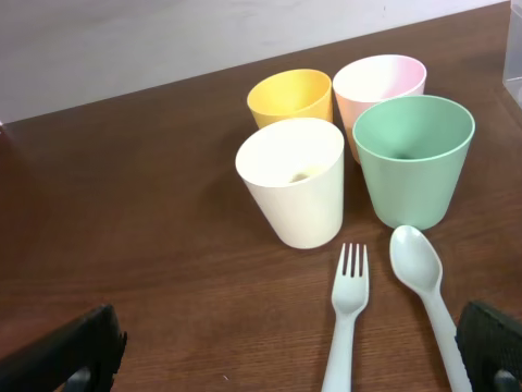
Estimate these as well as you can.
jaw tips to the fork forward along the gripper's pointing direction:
5.2 inches
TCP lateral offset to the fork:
1.6 inches to the right
